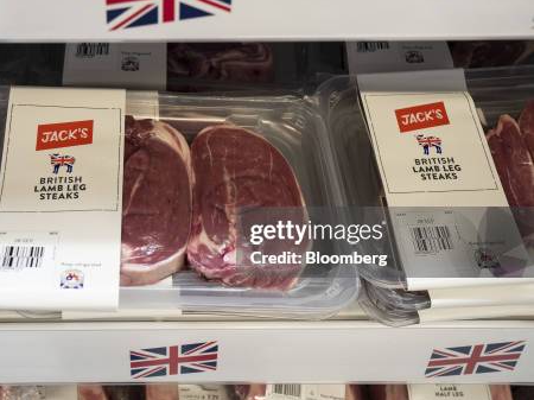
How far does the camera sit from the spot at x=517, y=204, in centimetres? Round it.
Approximately 59 centimetres.
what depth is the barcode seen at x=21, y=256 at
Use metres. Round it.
Approximately 0.56 metres.
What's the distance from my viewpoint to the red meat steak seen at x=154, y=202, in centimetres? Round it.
Approximately 60 centimetres.
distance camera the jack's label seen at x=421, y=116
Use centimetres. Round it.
Approximately 61 centimetres.
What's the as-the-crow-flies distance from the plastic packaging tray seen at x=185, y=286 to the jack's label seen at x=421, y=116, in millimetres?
Approximately 190 millimetres.
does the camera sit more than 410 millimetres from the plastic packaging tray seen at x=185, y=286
Yes.
